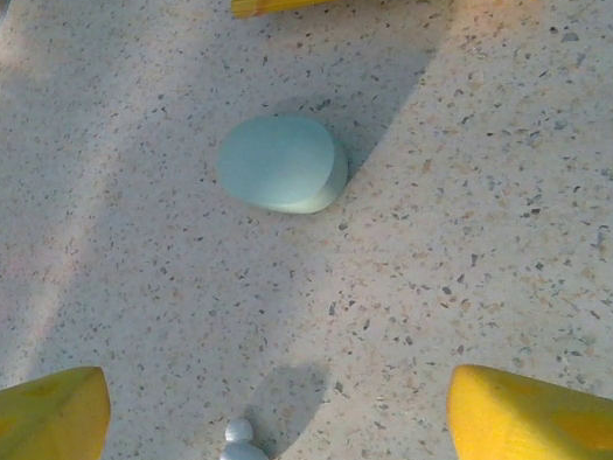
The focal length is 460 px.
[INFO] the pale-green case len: 60 mm.
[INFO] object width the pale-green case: 42 mm.
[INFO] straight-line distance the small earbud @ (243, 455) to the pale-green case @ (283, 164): 124 mm.
